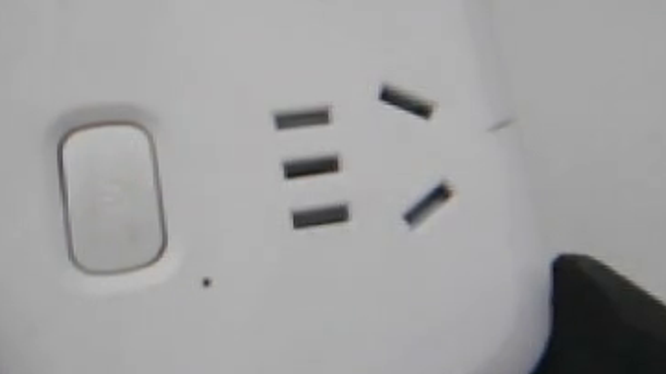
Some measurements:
If the box drawn around the power strip is expanded until it covers the switch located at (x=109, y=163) too, which vertical edge of the box stays where it was, the left or right one?
=> right
Were the wrist camera rolled upside down about its lens axis, would the power strip show up to the right or left of the switch?
=> left
